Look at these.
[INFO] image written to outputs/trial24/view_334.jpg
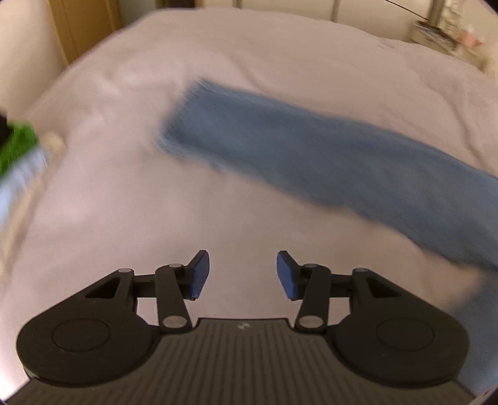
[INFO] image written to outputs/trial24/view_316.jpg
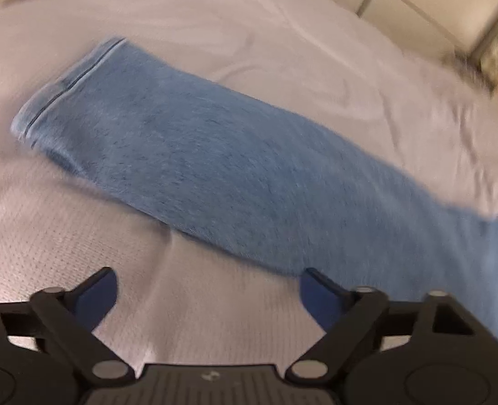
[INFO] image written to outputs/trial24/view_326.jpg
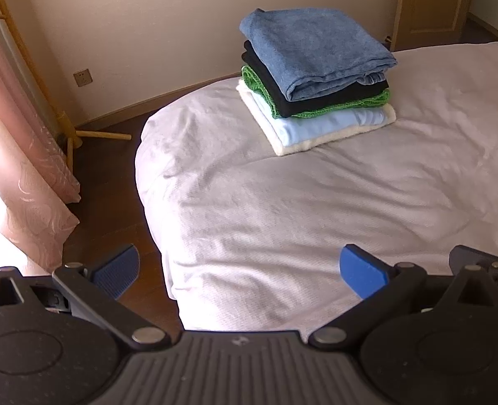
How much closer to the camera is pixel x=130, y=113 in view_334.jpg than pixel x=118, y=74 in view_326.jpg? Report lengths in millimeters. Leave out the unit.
1016
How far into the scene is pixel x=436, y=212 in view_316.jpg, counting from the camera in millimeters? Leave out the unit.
369
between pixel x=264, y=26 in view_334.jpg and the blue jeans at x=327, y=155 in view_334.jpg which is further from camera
pixel x=264, y=26 in view_334.jpg
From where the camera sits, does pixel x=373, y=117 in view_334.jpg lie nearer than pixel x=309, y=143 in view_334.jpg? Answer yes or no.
No.
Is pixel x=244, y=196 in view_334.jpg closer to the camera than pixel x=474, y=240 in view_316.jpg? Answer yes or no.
Yes.
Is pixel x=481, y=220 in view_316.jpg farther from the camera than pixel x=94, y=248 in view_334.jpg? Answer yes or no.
Yes.
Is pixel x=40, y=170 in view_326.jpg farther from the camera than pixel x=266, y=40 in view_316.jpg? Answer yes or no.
Yes.
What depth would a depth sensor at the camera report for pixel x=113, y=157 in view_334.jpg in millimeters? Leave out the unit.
293
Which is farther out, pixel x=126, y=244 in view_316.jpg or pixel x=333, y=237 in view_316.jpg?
pixel x=333, y=237 in view_316.jpg
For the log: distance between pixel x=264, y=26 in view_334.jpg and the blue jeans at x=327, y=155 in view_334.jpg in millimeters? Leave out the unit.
574
